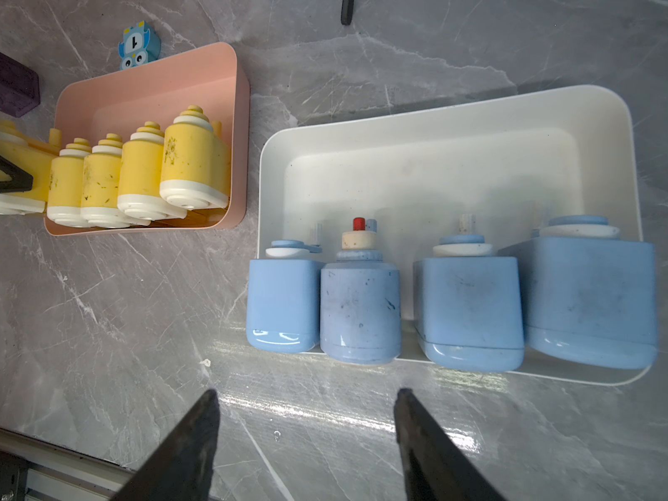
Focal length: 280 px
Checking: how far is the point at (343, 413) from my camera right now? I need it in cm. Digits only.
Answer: 26.4
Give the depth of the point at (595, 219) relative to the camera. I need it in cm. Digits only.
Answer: 17.5
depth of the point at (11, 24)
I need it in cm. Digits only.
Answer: 43.4
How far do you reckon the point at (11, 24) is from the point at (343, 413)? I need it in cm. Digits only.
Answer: 79.2
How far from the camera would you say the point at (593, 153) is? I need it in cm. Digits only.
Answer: 22.9
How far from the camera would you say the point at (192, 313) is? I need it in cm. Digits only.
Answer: 30.7
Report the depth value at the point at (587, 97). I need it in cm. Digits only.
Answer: 21.5
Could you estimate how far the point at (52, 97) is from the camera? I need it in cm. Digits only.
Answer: 39.2
